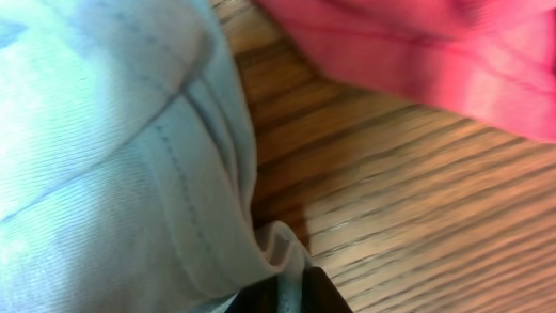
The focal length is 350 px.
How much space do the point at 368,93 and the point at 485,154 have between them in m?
0.038

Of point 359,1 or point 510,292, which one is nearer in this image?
point 359,1

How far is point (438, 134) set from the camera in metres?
0.091

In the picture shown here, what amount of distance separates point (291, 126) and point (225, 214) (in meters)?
0.028

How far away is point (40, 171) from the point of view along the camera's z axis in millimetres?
85

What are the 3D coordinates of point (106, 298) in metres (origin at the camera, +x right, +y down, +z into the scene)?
(-0.047, 0.039, 0.095)

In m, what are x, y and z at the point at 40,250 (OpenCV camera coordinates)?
(-0.061, 0.024, 0.090)

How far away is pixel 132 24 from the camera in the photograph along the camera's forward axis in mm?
78

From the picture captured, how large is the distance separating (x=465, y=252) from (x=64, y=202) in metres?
0.113

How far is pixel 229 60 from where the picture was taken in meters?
0.082

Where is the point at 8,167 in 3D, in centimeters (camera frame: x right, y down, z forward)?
(-6.5, 0.3, 8.5)

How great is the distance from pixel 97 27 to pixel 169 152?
0.032 m

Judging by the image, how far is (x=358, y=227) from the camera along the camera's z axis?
9.8 cm

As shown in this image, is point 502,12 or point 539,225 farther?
point 539,225

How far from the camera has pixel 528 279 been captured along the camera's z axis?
0.351 ft

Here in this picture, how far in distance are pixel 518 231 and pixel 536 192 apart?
13mm

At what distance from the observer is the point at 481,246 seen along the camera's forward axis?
4.03 inches

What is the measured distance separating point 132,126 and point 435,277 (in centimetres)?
9.7

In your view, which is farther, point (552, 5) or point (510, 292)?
point (510, 292)

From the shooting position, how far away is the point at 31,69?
8.0 cm

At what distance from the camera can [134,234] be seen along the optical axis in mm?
92
